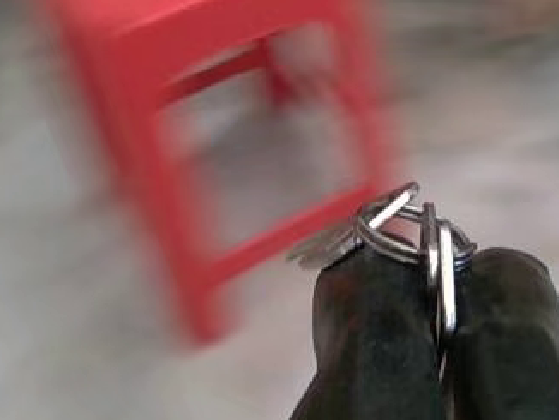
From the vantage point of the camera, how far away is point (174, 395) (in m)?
0.822

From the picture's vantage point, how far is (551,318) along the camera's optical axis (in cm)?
7.4

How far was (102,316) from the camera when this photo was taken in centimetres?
89.6

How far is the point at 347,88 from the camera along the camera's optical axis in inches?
28.43

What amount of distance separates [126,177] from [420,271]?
2.288 ft

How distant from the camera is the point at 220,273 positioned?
0.784 metres

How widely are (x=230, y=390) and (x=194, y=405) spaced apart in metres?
0.044

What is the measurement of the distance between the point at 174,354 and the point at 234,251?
16.6 cm

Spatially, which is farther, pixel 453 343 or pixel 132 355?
pixel 132 355

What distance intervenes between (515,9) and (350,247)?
0.777 meters

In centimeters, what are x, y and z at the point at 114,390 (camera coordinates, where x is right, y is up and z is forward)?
(-19.1, -21.2, 83.6)

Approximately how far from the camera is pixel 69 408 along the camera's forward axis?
0.830 m

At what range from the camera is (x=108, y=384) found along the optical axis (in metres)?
0.840

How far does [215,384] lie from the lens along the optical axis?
822 millimetres

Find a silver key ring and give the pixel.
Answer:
[415,218]

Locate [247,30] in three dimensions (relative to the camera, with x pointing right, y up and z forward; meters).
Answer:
(-0.025, 0.151, 0.606)
